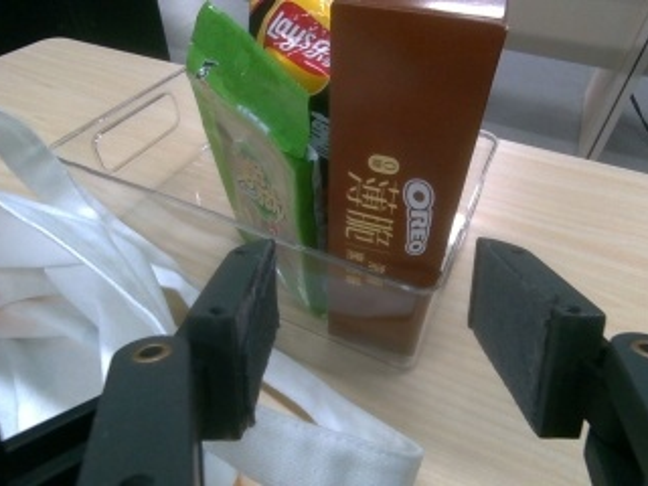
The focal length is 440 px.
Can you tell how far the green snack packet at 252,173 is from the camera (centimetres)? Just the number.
24.7
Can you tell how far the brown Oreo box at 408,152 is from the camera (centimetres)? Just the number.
15.9
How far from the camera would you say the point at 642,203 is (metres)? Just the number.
0.362
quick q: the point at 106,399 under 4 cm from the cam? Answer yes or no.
No
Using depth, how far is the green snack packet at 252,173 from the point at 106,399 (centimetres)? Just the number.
19.9
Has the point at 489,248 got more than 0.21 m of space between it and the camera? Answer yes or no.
No
